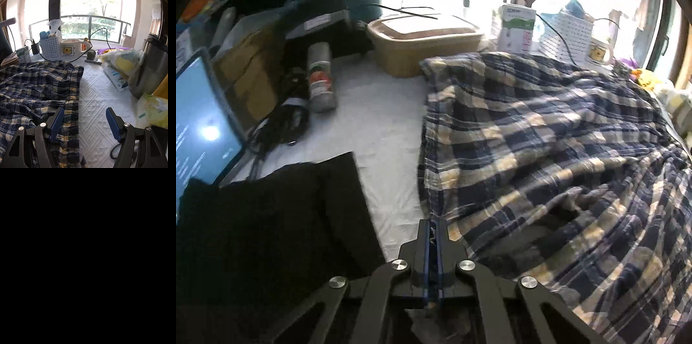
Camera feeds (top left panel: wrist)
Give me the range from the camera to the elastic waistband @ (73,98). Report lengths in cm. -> About 16.9 cm from the camera.
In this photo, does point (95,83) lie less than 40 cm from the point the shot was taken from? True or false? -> True.
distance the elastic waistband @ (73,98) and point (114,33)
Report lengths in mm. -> About 2102 mm apart.
